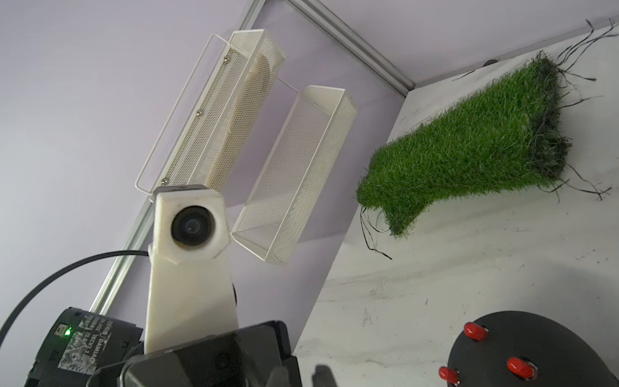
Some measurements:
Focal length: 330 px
Checking the point at (256, 279) against the point at (573, 346), the farther from the camera turns out to be the point at (256, 279).
The point at (55, 40) has a depth from the camera of 564 millimeters.
Comparing the point at (613, 244) and the point at (341, 209), the smaller distance from the camera belongs to the point at (613, 244).
The scene depth at the point at (373, 101) is 799 millimeters.
The distance from the camera to the point at (283, 330) is 197 millimeters.
